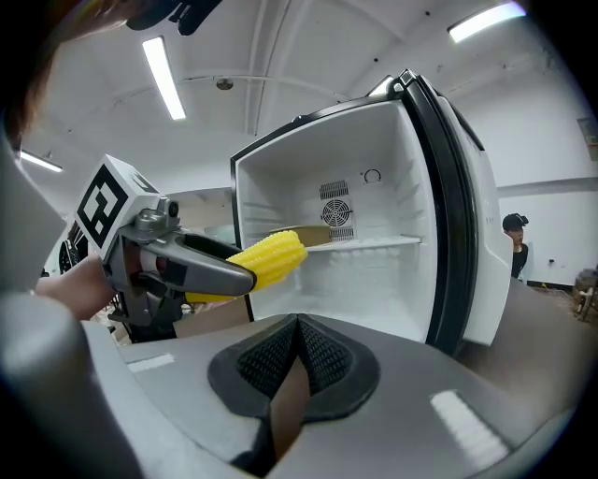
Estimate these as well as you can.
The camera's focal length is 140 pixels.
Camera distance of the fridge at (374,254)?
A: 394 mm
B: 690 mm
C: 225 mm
A: 394 mm
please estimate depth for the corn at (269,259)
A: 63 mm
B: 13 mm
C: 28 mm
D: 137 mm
D: 137 mm
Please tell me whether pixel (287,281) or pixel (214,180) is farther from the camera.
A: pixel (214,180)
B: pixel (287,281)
A: pixel (214,180)
